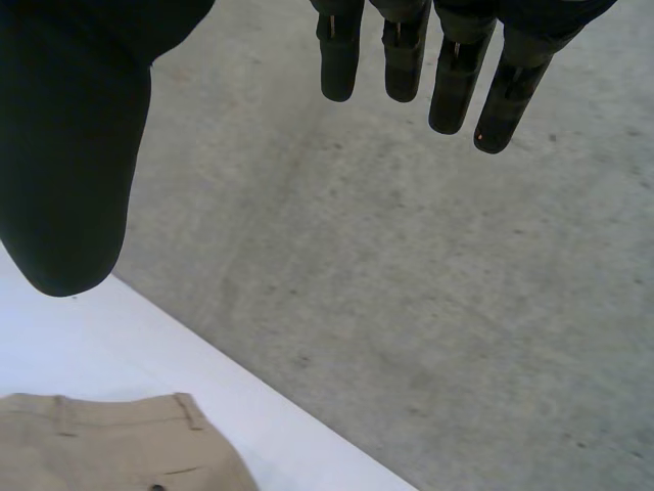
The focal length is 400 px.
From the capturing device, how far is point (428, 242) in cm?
66.0

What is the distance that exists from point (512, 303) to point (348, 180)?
1.081 feet

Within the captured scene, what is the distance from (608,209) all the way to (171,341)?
727 mm

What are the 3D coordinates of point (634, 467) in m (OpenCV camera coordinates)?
(0.462, 0.336, 0.595)

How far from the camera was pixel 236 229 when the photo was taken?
2.412ft

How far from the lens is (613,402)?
600 millimetres

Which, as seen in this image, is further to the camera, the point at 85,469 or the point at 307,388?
the point at 307,388

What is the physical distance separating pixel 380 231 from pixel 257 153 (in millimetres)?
262

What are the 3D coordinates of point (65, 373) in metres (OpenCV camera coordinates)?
(-0.314, 0.161, 0.487)

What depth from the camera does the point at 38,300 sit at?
0.590 metres

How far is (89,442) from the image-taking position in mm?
357

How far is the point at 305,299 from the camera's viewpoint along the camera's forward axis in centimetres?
70.8

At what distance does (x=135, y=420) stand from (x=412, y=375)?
43.0cm

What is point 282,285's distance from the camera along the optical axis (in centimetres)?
71.7

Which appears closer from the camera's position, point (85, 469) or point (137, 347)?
point (85, 469)

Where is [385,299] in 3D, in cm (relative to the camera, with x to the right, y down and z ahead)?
(10.4, 9.6, 67.6)

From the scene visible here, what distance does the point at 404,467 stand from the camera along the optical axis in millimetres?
670

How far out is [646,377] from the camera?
0.590m

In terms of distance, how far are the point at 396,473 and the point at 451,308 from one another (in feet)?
0.965

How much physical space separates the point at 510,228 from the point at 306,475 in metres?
0.476
